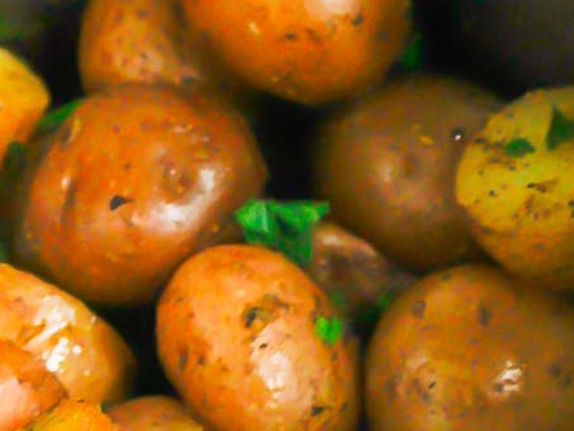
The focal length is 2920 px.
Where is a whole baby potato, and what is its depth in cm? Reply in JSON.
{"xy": [134, 190], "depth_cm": 54.1}
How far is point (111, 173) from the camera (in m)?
0.542
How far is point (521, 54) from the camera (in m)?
0.554
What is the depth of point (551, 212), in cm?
50.8
